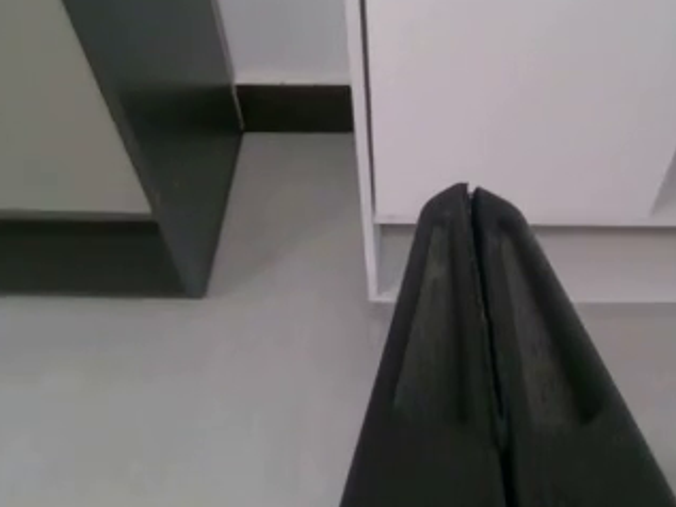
Along the camera's viewing axis, point (378, 47) is eighteen inches out.
Along the camera's viewing axis, point (148, 260) is twenty-eight inches out.
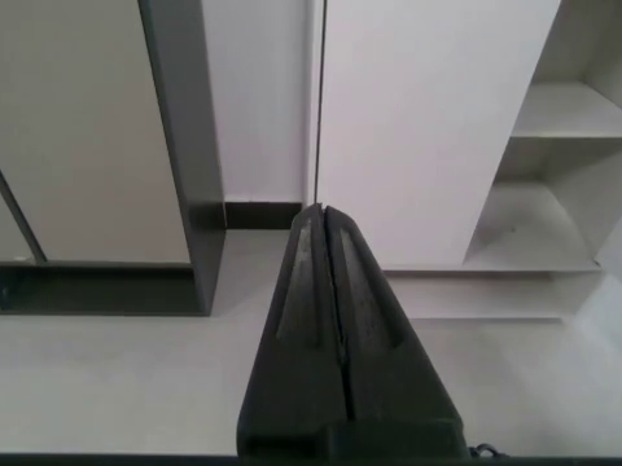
Along the camera's viewing axis, point (421, 158) is twenty-one inches out.
Along the camera's viewing axis, the floor located at (69, 376) is twenty-five inches out.
